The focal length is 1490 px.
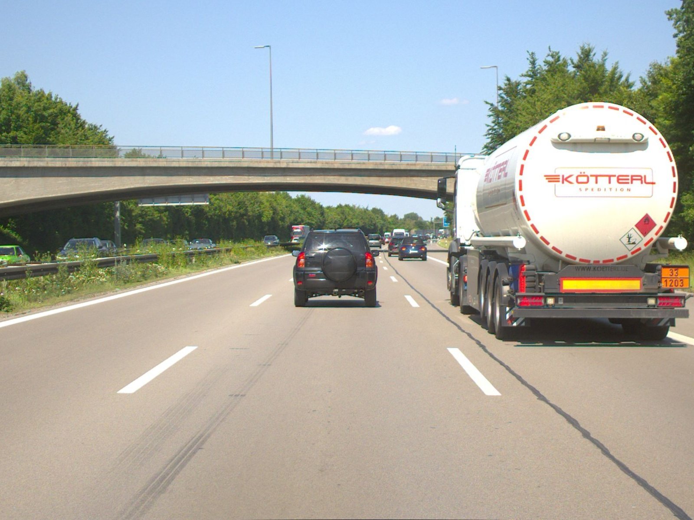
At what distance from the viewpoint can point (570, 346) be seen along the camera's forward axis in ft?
66.4

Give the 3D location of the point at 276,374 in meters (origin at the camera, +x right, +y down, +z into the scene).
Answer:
(-0.77, 1.23, 16.12)

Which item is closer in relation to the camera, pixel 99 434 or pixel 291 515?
pixel 291 515

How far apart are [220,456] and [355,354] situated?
8645 millimetres

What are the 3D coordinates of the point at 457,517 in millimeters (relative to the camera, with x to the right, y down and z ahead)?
(593, 1373, 7972)

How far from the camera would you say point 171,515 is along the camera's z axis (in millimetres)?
7946

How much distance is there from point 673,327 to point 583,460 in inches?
425

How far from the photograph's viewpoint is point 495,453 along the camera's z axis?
34.1 feet

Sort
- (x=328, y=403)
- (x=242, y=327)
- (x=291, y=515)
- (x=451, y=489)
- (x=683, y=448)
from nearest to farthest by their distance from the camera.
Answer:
(x=291, y=515), (x=451, y=489), (x=683, y=448), (x=328, y=403), (x=242, y=327)

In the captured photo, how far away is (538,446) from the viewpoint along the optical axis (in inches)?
424

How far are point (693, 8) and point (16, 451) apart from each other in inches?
1922

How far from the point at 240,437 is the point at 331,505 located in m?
2.80

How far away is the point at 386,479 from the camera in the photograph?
30.1ft

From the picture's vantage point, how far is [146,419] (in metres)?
12.1

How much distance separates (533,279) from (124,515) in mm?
12576

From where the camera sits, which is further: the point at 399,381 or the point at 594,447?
the point at 399,381

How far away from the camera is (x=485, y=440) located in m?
11.1

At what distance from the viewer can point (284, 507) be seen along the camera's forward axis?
8282 mm

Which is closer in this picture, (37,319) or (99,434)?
(99,434)

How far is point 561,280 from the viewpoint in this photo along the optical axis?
1968 centimetres

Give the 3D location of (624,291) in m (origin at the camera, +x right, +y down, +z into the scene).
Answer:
(3.60, 0.40, 19.25)

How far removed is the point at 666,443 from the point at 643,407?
93.6 inches

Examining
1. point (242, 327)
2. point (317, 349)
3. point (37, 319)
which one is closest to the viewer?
point (317, 349)
